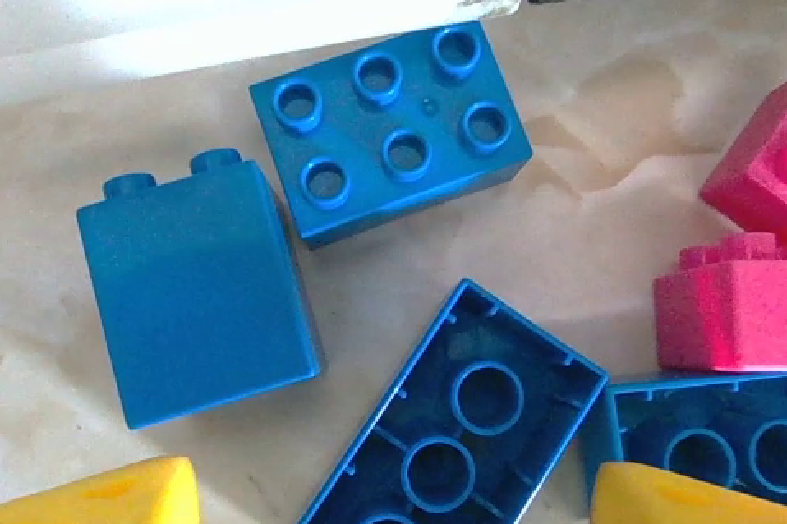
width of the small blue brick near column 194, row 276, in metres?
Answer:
0.033
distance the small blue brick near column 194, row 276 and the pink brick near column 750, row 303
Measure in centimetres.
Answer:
9.4
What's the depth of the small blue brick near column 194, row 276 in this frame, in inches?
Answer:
4.2
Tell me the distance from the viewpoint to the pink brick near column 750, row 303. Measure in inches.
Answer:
4.3
